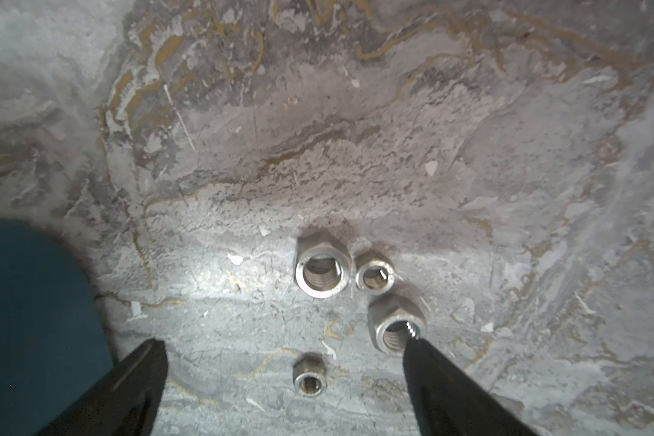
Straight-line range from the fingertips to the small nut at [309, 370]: 5.1 centimeters.
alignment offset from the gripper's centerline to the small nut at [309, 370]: Right 1.0 centimeters, down 4.5 centimeters.
